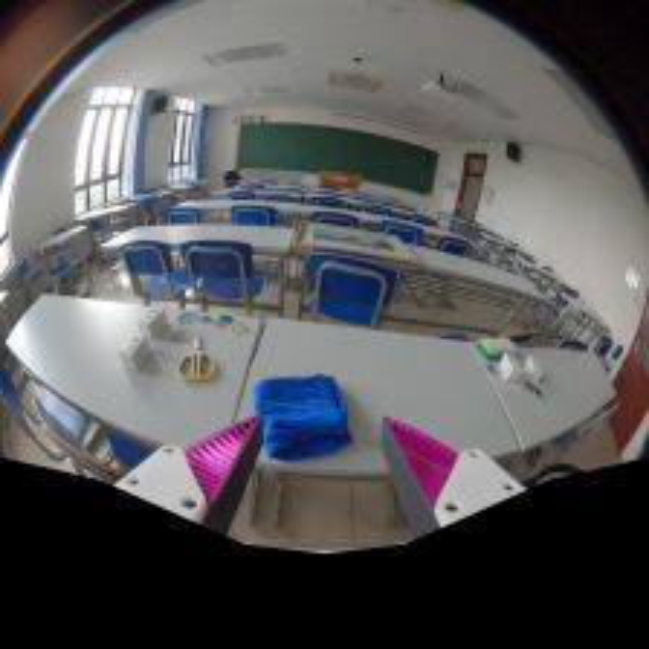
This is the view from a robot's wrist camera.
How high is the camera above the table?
38.4 cm

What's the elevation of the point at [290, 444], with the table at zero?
2.2 cm

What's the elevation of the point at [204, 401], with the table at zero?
0.0 cm

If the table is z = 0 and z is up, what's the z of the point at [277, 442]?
2.7 cm

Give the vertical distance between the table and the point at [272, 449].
1.6 cm

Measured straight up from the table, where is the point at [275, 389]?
3.0 cm

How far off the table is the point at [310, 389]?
2.9 cm

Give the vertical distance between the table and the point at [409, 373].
0.0 cm

